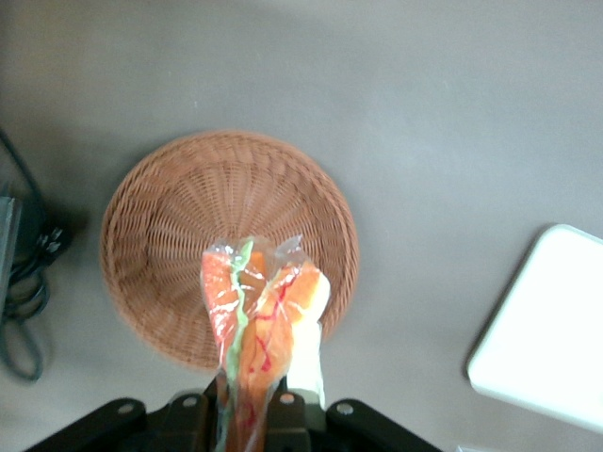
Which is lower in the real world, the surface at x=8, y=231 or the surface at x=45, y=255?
the surface at x=45, y=255
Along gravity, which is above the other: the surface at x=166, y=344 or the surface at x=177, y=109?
the surface at x=166, y=344
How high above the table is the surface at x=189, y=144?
4.7 cm
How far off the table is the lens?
44.9 cm
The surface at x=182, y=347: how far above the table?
4.2 cm
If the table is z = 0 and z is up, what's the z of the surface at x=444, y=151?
0.0 cm
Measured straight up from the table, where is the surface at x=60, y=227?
1.7 cm
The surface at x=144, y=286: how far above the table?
2.1 cm
